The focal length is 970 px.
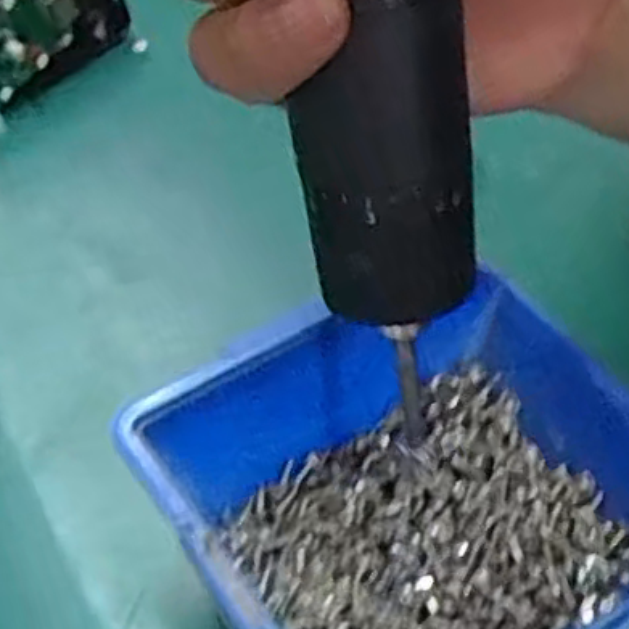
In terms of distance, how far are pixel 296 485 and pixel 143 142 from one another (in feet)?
0.656

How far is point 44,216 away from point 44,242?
0.048 ft

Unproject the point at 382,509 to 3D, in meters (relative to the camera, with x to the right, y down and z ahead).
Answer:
(0.019, 0.054, 0.266)

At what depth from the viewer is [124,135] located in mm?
418

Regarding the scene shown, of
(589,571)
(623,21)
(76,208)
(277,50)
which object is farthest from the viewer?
(76,208)

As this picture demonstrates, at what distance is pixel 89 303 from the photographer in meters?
0.346

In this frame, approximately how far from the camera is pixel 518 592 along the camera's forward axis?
23.5 centimetres

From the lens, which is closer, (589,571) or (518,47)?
(518,47)

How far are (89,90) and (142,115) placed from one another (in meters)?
0.024

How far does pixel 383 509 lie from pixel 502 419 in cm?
4.4

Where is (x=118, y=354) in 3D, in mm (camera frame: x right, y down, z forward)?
(-66, 14, 332)

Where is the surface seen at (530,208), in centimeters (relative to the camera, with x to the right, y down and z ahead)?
(7.6, -3.7, 33.8)

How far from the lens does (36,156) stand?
398mm

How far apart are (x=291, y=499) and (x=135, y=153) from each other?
196mm

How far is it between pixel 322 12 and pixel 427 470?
0.499 ft

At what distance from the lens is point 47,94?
421mm

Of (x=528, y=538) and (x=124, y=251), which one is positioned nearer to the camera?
(x=528, y=538)

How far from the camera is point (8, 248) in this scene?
0.363 m

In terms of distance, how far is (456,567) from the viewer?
0.246 meters

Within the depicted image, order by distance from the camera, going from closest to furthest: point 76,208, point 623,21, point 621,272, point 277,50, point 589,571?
point 277,50
point 623,21
point 589,571
point 621,272
point 76,208

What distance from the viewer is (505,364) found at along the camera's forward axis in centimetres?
28.0

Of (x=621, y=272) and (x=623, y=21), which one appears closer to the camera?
(x=623, y=21)

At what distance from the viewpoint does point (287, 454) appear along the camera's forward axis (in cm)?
27.3
